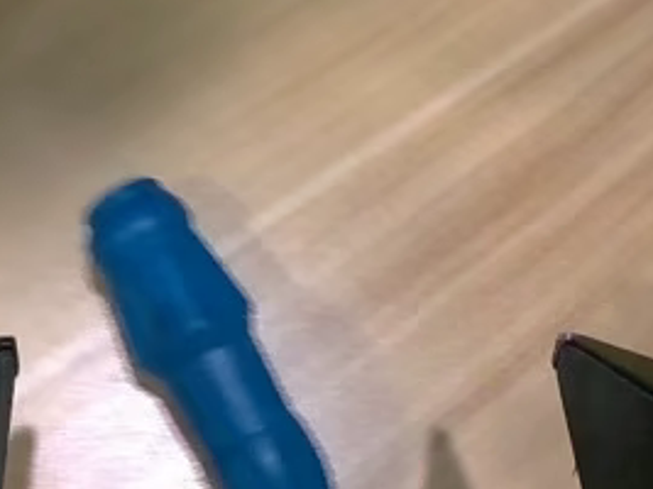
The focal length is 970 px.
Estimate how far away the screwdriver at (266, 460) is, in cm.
15.7
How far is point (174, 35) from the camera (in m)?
0.185
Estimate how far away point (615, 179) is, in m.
0.189
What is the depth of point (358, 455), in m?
0.173
